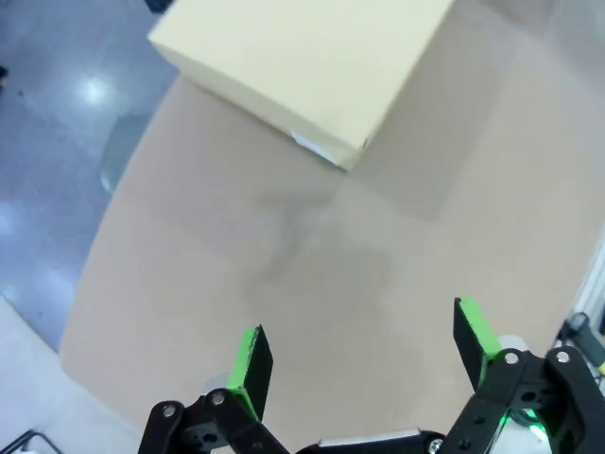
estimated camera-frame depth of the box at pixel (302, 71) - 9.9 inches.
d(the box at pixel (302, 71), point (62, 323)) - 67.5 inches.
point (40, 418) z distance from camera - 54.4 inches.
